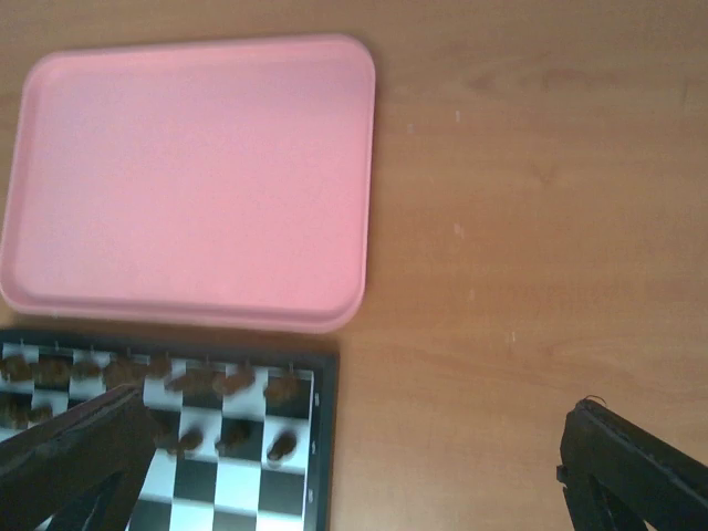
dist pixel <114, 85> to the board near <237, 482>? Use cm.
About 33.4 cm
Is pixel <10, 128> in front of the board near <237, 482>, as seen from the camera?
No
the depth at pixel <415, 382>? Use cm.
About 30.0 cm
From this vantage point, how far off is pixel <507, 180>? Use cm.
About 30.5 cm
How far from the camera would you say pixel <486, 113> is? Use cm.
About 31.3 cm
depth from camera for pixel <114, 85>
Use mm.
About 365 mm
